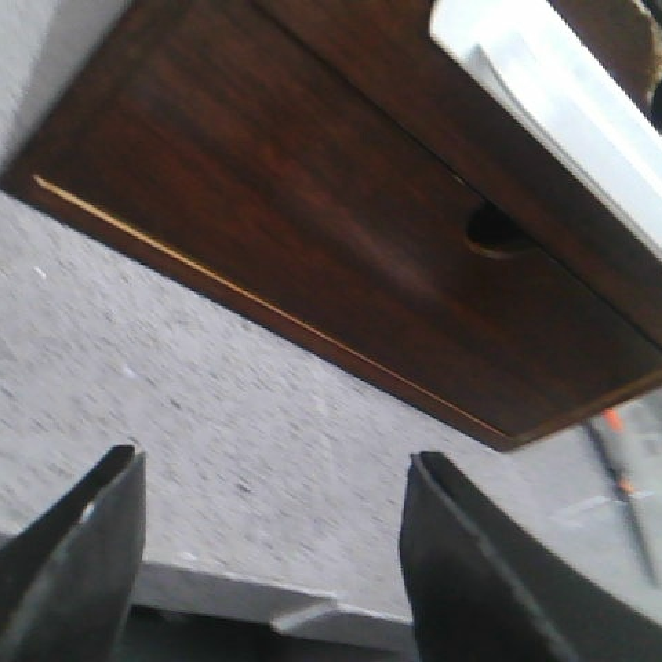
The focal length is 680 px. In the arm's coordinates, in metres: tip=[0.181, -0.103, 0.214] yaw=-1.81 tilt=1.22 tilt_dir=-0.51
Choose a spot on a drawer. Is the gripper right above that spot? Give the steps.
Drawer: at (206, 148)
Going straight down, the gripper lands at: (12, 657)
Gap right in the picture ≈ -0.003 m
Gap up in the picture ≈ 0.153 m
Picture right, in the arm's axes = (cos(yaw), sin(yaw)) = (cos(-1.81), sin(-1.81)) = (-0.237, -0.972)
Picture up, in the arm's axes = (-sin(yaw), cos(yaw)) = (0.972, -0.237)
Move = gap right * picture right + gap up * picture up = -0.003 * (-0.237, -0.972) + 0.153 * (0.972, -0.237) = (0.149, -0.033) m
New position = tip + move = (0.181, -0.103) + (0.149, -0.033) = (0.330, -0.136) m
Length of the move = sqrt(0.149^2 + (-0.033)^2) = 0.153 m
Lined up (within 0.02 m)? 0.153 >= 0.02, so no
